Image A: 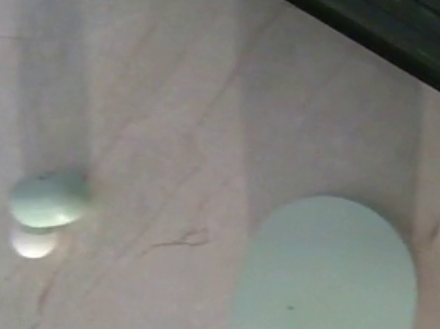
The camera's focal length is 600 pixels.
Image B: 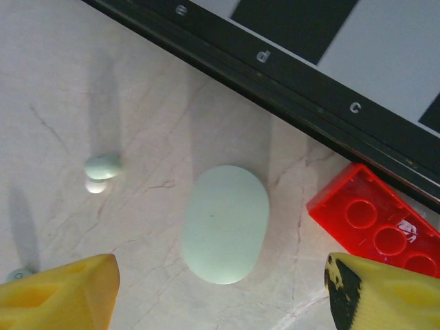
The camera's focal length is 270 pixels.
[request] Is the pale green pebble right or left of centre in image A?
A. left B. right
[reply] A.
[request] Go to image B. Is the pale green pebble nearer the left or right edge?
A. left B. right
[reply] A.
